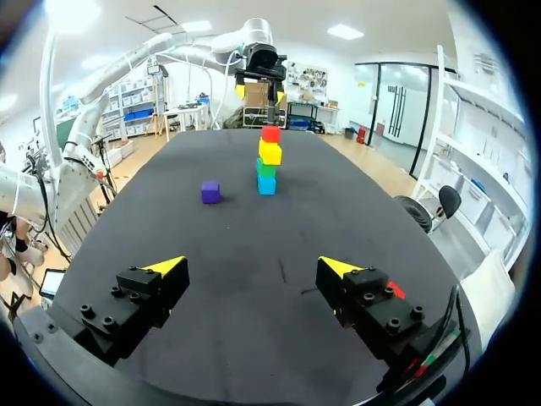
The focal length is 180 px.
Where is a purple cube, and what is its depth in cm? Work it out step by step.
Location: (211, 196)
Edges: (210, 180), (210, 203)
Size in the image = 203 − 180 = 23 px
Actual size ≈ 4.2 cm
Distance = focal length × actual size / size in the image = 180 × 4.2 / 23 = 32.9 cm
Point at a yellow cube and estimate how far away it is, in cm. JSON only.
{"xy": [269, 150], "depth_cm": 31.5}
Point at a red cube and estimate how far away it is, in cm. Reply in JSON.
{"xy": [271, 133], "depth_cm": 34.0}
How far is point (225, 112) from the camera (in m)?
3.952
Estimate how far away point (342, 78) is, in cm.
375.8
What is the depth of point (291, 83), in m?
3.849
